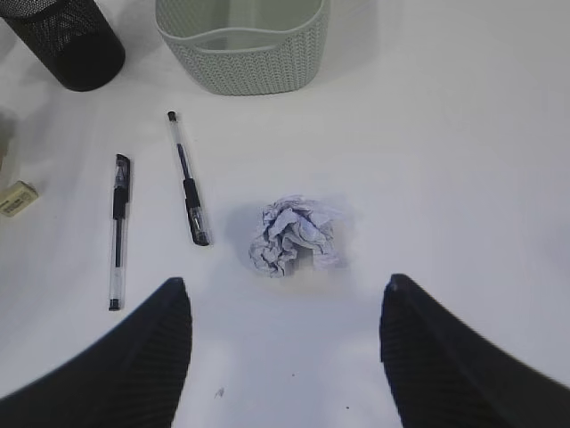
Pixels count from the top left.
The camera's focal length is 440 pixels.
Should a stitched panorama frame go on the left or right edge to reveal more space on the side of the gripper opposite the eraser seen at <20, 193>?
A) right
B) left
A) right
Taking min over x of the image's centre point and the pen holder seen at <68, 33>, which would be picked, the object or the centre?
A) the centre
B) the object
B) the object
